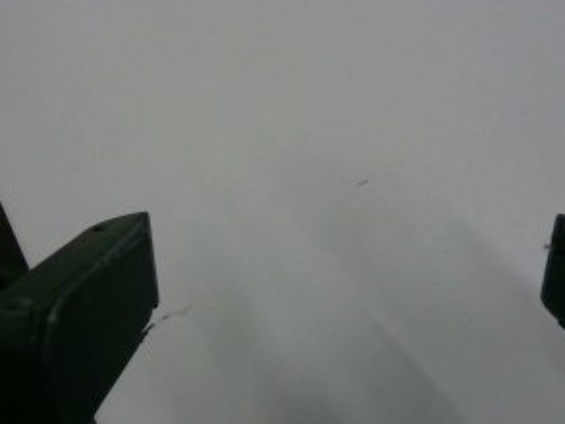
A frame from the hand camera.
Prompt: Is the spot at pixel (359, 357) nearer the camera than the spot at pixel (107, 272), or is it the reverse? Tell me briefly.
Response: Closer: the spot at pixel (107, 272)

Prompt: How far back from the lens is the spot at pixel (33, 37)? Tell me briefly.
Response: 250 mm from the camera.

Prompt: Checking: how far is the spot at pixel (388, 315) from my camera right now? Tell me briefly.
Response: About 148 mm from the camera.

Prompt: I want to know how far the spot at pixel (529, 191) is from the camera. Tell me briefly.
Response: 169 mm from the camera.

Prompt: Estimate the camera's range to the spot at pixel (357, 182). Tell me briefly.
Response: The spot at pixel (357, 182) sits about 178 mm away.

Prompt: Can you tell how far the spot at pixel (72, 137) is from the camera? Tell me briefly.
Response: I'd estimate 205 mm.

